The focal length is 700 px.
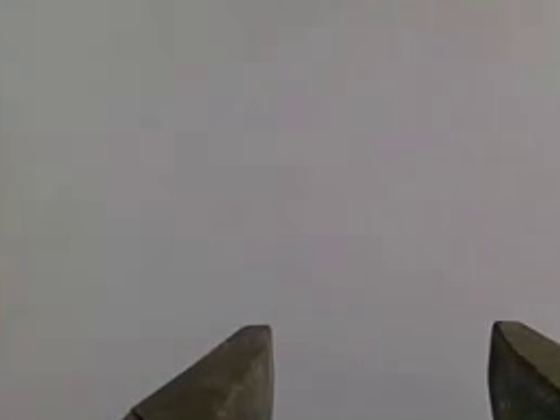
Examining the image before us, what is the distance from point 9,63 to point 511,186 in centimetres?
13.7

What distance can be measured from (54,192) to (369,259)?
0.08 m

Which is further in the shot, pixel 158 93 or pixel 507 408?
pixel 158 93

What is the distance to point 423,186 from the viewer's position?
0.16m

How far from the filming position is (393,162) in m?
0.17

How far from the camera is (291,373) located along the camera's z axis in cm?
15.0

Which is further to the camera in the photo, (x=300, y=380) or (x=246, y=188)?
(x=246, y=188)

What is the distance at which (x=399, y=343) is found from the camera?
0.15 meters

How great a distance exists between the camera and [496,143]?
0.545 ft

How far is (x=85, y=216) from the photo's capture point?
17.4cm

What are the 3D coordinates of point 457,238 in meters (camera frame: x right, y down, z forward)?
(0.041, 0.006, 0.158)

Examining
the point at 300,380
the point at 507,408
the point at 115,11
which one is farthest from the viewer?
the point at 115,11

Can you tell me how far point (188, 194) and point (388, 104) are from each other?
0.05m

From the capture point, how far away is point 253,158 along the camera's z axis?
17.4 cm

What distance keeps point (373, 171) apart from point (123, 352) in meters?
0.07

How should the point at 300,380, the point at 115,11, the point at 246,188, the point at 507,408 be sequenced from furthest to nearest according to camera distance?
1. the point at 115,11
2. the point at 246,188
3. the point at 300,380
4. the point at 507,408

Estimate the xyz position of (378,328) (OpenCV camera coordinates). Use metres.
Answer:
(0.022, 0.026, 0.152)

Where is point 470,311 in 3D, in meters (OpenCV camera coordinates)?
(0.042, 0.022, 0.150)

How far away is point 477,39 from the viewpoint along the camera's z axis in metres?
0.18

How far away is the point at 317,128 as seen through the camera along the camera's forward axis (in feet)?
0.57

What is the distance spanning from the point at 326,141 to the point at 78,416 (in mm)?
85

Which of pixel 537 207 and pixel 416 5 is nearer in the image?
pixel 537 207

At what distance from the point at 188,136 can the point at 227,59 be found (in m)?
0.03
